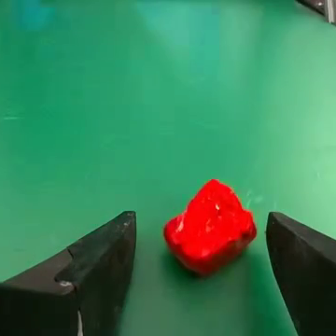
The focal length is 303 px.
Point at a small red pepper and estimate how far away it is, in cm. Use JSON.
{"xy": [211, 227], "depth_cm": 10.1}
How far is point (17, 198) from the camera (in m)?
0.121
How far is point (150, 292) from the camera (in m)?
0.099
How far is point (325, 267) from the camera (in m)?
0.074
